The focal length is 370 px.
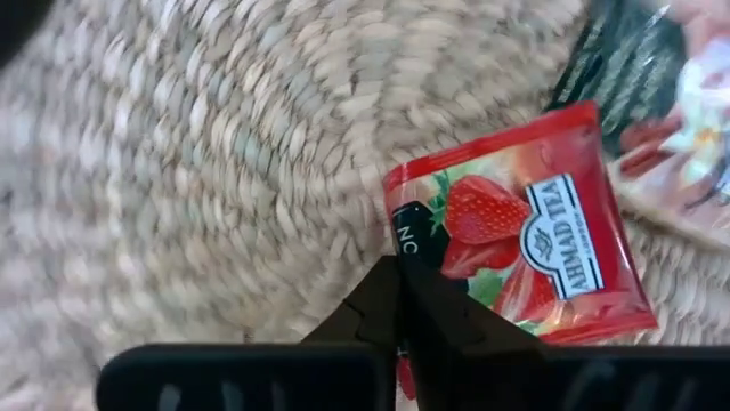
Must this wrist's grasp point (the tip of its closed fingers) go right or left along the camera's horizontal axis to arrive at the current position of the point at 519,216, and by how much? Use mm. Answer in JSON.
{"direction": "right", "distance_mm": 28}

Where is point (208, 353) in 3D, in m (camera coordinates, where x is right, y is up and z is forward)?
(-0.015, -0.014, 0.035)

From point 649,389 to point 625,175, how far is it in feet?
0.25

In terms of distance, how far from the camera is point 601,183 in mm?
91

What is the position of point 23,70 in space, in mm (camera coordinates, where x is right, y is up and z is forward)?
(-90, 36, 96)

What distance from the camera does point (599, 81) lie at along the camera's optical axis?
0.09 metres

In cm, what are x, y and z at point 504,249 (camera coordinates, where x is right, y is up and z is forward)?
(3.4, -1.0, 9.2)

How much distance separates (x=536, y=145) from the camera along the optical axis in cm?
9.3

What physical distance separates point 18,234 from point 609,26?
0.17m

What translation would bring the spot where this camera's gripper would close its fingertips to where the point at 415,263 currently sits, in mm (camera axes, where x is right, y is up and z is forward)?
(2, 5, -15)

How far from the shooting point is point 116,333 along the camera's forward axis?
10.7cm

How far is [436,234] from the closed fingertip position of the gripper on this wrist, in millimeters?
21

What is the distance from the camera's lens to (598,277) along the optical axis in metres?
0.09

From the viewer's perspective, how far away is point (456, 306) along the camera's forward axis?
0.236 ft

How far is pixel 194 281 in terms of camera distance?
10.4 cm

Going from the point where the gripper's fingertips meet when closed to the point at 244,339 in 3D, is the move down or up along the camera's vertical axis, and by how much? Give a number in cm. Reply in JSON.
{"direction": "down", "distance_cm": 1.9}

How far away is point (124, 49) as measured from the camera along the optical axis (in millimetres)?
95

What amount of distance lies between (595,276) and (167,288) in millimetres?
115

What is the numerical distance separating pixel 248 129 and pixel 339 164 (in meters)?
0.03

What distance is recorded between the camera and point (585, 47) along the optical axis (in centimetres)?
9.3

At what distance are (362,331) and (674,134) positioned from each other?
0.09 metres
